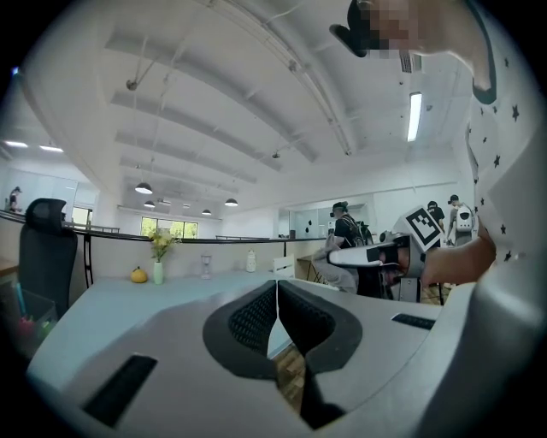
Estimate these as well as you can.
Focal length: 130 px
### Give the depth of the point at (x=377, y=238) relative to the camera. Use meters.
2.80

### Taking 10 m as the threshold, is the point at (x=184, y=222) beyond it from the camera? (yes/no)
No.

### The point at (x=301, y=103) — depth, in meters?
2.06

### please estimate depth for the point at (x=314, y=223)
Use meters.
5.25

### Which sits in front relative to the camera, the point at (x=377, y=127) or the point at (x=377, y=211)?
point at (x=377, y=127)

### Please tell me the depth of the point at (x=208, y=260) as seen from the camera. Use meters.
0.79

